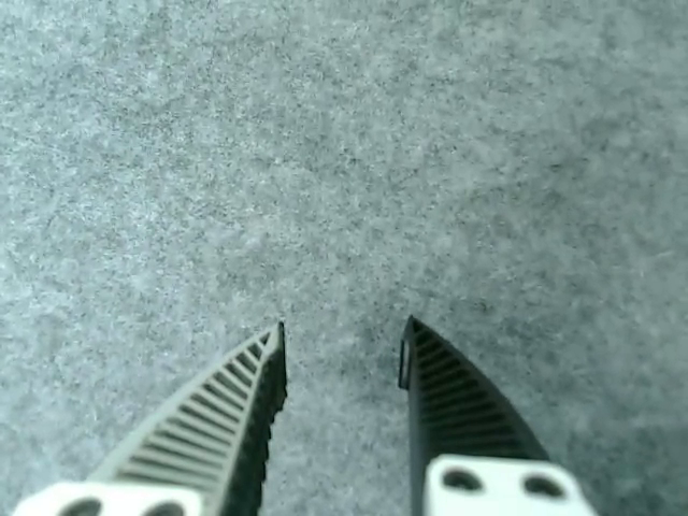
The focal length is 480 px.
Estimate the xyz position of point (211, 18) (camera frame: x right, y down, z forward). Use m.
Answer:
(-0.052, -0.096, 0.194)

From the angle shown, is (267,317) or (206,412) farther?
(267,317)

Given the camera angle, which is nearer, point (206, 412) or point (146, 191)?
point (206, 412)

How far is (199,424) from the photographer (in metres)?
0.091

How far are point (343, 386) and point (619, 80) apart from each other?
156 mm

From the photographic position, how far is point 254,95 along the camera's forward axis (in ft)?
0.622

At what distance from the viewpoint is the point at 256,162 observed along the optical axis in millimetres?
186

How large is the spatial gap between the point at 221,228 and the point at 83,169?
0.193 feet

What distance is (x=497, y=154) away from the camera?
0.183 meters

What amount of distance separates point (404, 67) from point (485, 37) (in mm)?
34

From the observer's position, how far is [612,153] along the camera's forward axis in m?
0.182

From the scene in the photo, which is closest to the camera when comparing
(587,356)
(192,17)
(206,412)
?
(206,412)

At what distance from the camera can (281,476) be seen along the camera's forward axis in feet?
0.550

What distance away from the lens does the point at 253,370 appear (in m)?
0.110

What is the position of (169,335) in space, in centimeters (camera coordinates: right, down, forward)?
(-6.2, 2.8, 17.6)

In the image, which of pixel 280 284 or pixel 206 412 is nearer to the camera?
pixel 206 412

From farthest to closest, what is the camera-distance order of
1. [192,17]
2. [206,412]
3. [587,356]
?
1. [192,17]
2. [587,356]
3. [206,412]

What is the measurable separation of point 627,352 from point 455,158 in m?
0.092

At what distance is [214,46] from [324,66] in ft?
0.145

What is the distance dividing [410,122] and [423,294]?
6.6 cm

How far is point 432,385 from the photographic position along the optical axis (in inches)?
4.17

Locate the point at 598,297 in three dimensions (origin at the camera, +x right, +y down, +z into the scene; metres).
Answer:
(0.092, 0.014, 0.174)

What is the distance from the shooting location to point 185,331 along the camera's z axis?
6.92 inches
